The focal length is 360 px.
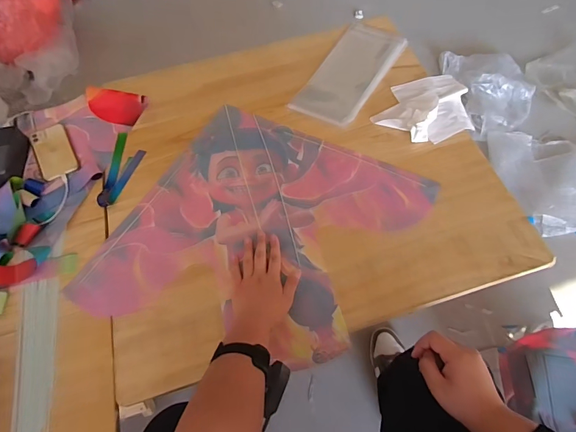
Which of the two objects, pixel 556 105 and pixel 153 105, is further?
pixel 556 105

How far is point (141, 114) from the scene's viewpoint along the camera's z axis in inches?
34.52

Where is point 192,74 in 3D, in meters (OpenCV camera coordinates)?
(-0.231, -0.344, 0.907)

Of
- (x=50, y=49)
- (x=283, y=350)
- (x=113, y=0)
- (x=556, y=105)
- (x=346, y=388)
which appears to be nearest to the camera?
(x=283, y=350)

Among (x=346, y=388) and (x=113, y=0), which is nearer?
(x=346, y=388)

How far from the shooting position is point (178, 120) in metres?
0.858

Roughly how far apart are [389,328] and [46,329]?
0.850 m

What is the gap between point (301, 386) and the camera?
103.0 cm

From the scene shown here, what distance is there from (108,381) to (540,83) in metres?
1.739

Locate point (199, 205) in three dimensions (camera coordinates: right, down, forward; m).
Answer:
(-0.178, -0.020, 0.746)

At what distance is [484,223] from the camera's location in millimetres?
669

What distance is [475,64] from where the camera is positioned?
4.778 feet

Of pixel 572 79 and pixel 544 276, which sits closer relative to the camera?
pixel 544 276

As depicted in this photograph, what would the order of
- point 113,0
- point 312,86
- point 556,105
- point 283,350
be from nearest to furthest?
point 283,350
point 312,86
point 556,105
point 113,0

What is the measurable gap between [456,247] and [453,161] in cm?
19.4

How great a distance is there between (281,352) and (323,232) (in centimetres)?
22.9

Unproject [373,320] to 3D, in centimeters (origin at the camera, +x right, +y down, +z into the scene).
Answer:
(14.7, 18.0, 61.2)

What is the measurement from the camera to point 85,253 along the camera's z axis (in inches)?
28.37

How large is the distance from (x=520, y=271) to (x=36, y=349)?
2.742ft

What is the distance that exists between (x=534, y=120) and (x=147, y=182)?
4.786ft

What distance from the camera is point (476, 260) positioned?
635mm

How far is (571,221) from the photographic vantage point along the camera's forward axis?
3.701ft

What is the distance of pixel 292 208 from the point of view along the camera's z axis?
2.362ft
